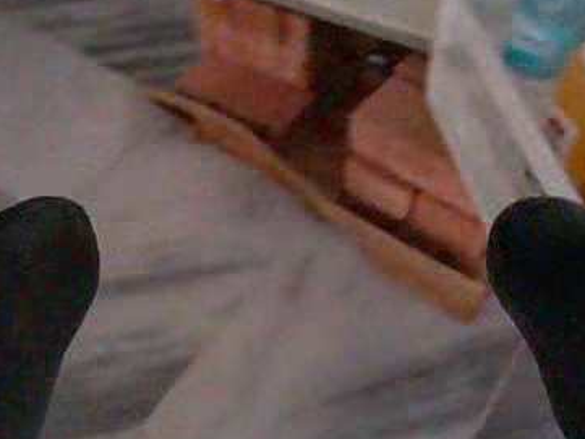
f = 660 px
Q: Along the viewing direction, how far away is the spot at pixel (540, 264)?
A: 9.2 centimetres
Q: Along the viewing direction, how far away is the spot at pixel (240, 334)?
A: 82.4 centimetres
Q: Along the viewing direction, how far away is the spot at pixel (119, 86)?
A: 108.9 centimetres
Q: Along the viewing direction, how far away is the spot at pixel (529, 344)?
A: 9.9 centimetres
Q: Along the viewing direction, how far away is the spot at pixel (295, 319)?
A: 83.3 centimetres
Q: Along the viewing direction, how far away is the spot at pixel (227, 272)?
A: 87.4 centimetres
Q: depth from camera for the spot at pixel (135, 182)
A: 96.5 centimetres
